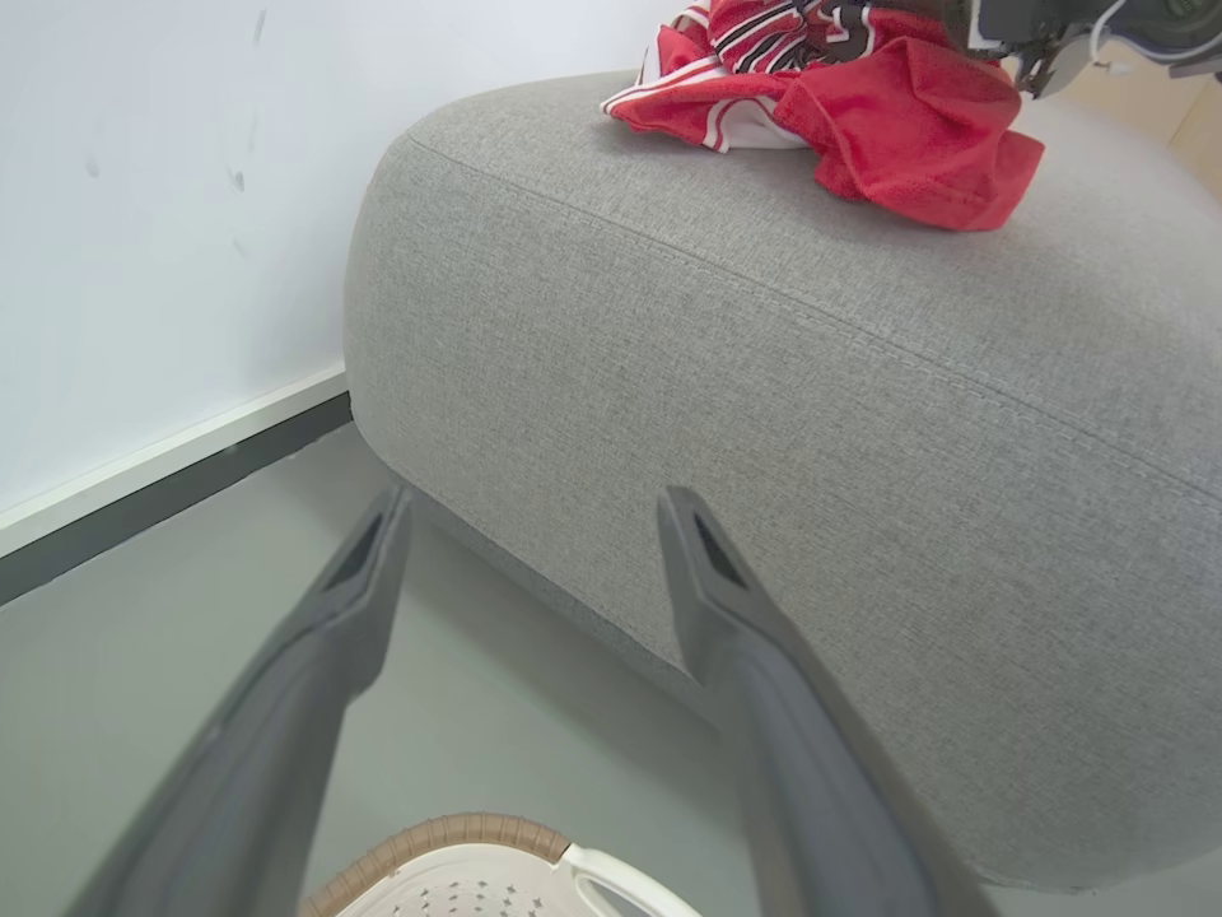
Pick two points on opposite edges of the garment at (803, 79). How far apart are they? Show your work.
Real size ≈ 19.4 cm
Opposite edges: (660, 33), (1039, 157)
Apparent size = √((1039 − 660)² + (157 − 33)²) = 399 px
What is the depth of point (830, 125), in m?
0.258
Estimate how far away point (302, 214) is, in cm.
45.9
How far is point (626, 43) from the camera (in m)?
0.650
